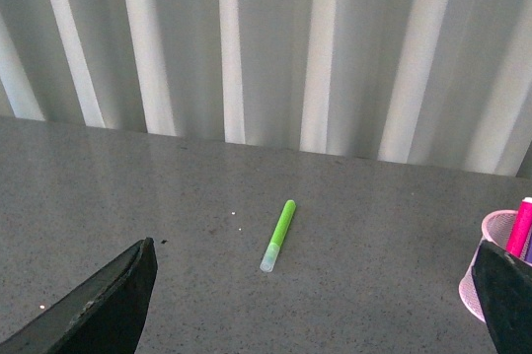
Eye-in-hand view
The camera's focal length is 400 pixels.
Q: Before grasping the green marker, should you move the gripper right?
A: No
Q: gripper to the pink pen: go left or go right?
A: Right
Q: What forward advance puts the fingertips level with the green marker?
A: 0.301 m
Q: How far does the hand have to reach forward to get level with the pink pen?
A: 0.232 m
